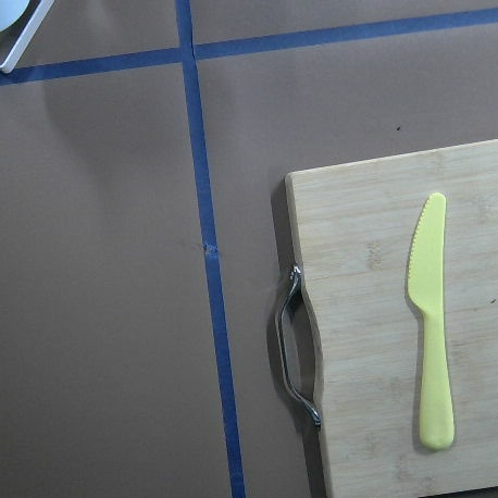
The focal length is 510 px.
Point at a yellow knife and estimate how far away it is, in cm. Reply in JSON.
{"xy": [436, 421], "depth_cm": 33.9}
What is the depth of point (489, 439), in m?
0.343
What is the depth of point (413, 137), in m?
0.341
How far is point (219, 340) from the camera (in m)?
0.353
